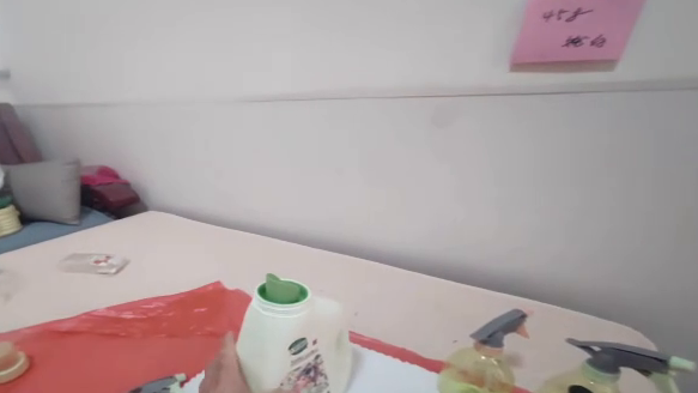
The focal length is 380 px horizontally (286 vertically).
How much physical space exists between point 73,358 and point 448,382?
0.555m

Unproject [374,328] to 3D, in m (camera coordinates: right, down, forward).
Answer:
(0.039, 0.309, 0.683)

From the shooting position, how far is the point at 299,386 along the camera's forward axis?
40.2cm

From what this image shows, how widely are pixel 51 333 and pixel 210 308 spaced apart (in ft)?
0.919

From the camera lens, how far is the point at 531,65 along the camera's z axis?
0.784m

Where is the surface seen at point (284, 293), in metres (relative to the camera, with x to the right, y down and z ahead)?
(-0.063, 0.128, 0.364)

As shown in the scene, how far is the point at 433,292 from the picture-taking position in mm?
817

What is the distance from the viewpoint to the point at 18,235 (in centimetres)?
91.6

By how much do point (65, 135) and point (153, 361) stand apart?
1278 mm

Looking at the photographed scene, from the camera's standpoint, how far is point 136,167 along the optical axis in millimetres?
1265

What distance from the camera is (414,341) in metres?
0.661

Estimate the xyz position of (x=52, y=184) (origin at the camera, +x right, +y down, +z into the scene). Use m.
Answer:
(-0.951, -0.063, 1.025)

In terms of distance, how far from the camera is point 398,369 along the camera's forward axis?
582 mm

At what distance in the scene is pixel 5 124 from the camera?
1.213m

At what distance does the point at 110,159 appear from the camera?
126.7cm
